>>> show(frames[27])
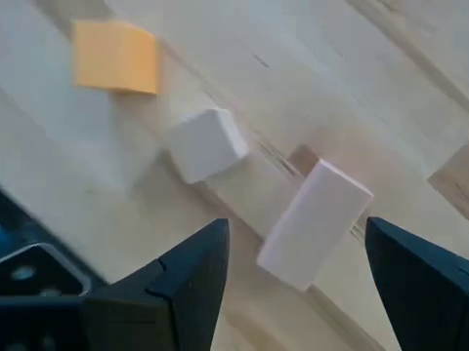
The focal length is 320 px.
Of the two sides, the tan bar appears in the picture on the right.
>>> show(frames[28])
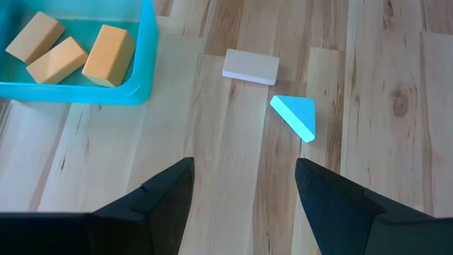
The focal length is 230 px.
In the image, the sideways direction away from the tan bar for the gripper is right.
